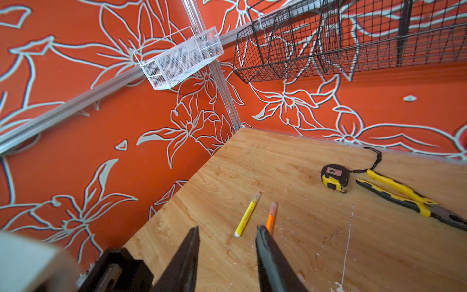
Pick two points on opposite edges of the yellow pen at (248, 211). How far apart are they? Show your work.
Real span ≈ 13.7 cm
Edges: (236, 236), (259, 192)
Span in the image = √((259 − 236)² + (236 − 192)²) = 50 px
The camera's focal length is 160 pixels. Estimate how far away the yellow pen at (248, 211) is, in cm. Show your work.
Distance from the camera = focal length × real span / span in the image = 160 × 13.7 / 50 = 43.8 cm
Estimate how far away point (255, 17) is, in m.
0.504
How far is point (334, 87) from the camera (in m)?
0.483
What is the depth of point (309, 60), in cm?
47.4
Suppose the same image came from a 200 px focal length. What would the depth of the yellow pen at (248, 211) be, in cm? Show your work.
Distance from the camera = focal length × real span / span in the image = 200 × 13.7 / 50 = 54.8 cm
